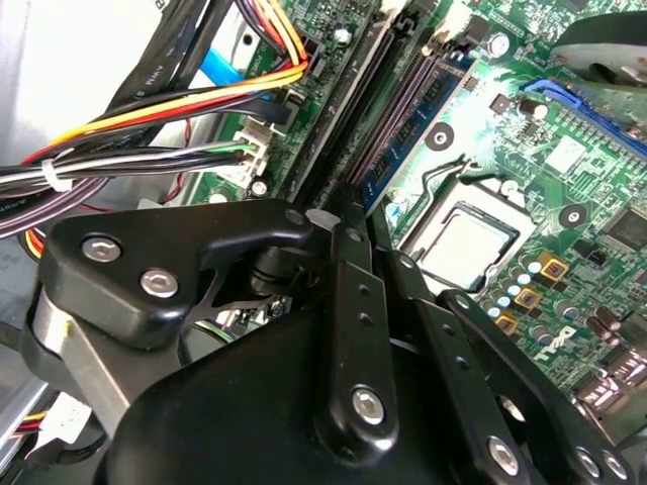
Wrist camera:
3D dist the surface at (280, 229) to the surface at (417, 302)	41 millimetres
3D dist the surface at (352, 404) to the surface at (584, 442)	58 millimetres
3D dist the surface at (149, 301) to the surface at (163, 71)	66 millimetres
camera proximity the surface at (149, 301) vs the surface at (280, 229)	the surface at (149, 301)
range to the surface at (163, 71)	104 millimetres
